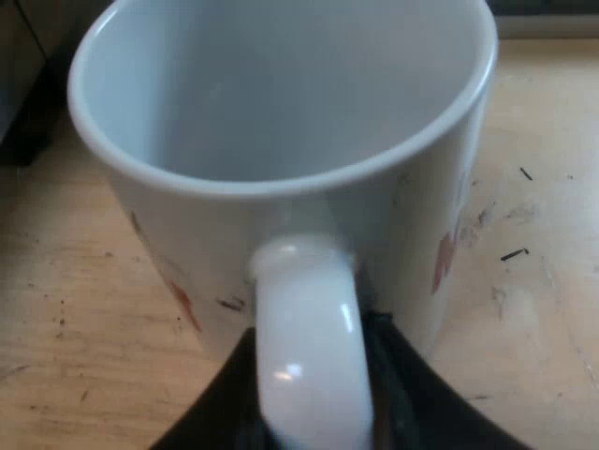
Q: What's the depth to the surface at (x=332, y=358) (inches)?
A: 3.3 in
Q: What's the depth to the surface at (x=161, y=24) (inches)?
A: 4.9 in
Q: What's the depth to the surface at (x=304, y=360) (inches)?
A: 3.3 in
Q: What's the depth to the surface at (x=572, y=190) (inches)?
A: 8.1 in
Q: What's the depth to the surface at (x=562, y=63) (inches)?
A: 9.7 in
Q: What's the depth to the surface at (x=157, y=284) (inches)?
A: 7.7 in
